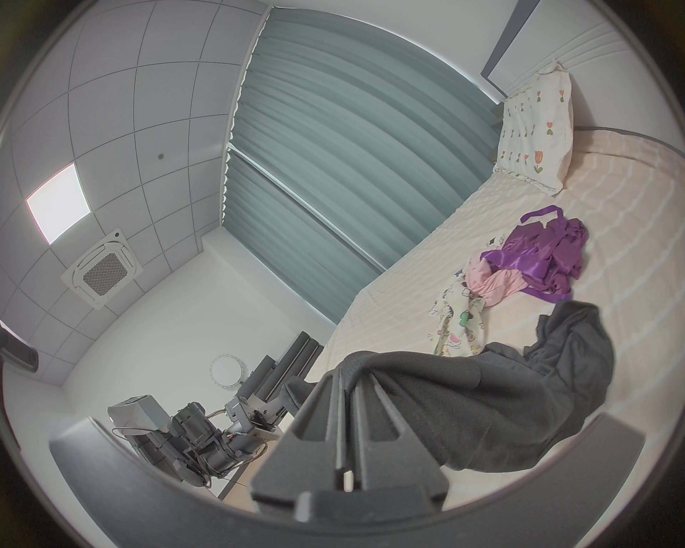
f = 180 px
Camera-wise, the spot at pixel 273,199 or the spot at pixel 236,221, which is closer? the spot at pixel 273,199
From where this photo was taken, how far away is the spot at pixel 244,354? approximately 252cm
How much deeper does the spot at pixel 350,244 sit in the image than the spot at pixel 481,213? approximately 130cm
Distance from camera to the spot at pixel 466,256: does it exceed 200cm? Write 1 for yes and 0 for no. 0
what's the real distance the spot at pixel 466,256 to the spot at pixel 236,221 approximately 320cm
